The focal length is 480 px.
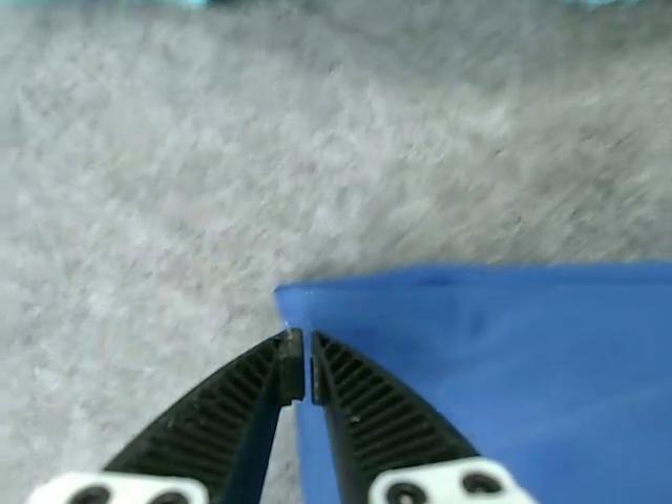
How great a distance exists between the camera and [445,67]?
127 mm

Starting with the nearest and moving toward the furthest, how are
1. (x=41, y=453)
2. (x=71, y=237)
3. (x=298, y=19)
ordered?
(x=298, y=19), (x=71, y=237), (x=41, y=453)

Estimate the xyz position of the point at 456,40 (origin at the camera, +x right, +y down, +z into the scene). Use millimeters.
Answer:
(34, -54, 125)

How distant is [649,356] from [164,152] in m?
0.16

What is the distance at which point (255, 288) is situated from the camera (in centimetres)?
14.9

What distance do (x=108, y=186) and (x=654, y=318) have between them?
165 mm

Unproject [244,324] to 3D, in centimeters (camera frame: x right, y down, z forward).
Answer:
(-2.6, 2.5, 15.3)

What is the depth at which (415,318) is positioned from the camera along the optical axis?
14.4 centimetres

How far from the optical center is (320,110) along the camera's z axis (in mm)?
131

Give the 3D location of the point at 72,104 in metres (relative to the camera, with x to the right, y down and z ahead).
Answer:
(-0.068, -0.039, 0.130)

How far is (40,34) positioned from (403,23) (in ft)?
0.31

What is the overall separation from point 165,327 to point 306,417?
0.05 meters

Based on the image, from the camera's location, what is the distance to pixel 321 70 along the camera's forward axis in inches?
5.00

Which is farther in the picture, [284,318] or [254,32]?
[284,318]

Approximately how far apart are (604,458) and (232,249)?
0.14m

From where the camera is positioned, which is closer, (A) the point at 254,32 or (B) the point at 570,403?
(A) the point at 254,32

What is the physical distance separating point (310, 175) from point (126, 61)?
5.7cm

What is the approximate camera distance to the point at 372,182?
13.7 cm

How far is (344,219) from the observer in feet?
0.46

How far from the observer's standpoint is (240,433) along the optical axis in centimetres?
8.9

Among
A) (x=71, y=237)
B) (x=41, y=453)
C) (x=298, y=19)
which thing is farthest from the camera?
(x=41, y=453)

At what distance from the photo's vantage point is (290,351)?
114mm

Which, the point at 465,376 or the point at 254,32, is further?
the point at 465,376
